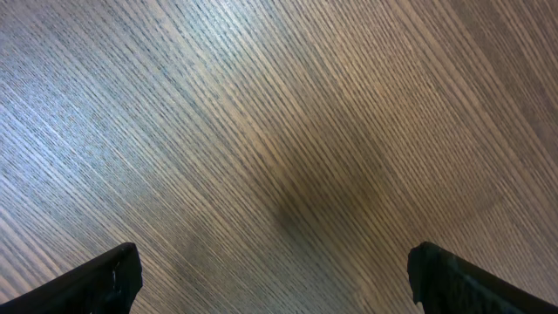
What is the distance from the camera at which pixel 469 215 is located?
0.514 ft

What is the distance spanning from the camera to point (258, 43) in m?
0.13

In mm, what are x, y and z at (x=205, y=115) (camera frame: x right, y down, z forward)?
(-38, -21, 141)

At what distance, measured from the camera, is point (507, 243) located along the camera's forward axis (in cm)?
16.1

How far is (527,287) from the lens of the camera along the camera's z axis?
168mm

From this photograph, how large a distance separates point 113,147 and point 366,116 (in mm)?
129

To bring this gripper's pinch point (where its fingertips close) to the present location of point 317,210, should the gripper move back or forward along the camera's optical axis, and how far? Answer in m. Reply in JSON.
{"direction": "forward", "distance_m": 0.058}

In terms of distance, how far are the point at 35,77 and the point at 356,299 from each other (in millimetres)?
205

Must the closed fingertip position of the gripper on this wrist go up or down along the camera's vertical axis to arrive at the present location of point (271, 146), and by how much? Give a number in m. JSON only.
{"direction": "up", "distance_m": 0.040}

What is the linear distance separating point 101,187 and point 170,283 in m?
0.07

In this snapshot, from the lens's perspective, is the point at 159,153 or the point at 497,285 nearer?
the point at 497,285

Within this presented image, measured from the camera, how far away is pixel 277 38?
5.28 inches

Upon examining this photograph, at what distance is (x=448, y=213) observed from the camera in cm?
15.6

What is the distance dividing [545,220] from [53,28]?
0.27 metres

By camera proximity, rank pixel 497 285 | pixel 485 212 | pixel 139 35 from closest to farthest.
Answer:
pixel 497 285
pixel 139 35
pixel 485 212

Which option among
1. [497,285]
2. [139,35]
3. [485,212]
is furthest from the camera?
[485,212]

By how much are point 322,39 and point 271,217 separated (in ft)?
0.31

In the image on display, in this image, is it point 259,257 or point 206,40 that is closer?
point 206,40

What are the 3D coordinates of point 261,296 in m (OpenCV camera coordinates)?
(-0.011, 0.081, 0.163)

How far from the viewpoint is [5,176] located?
14.4cm

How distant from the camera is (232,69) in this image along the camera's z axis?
0.14m

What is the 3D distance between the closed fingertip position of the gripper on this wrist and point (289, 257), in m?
0.07

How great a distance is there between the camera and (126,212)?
5.91 inches

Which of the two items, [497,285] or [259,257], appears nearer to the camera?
[497,285]

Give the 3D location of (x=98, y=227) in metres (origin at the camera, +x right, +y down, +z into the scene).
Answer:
(-0.098, 0.037, 0.151)

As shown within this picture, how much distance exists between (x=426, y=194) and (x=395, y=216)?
0.068ft

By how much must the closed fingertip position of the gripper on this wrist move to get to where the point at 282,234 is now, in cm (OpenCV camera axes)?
(0.2, 0.8, 6.0)
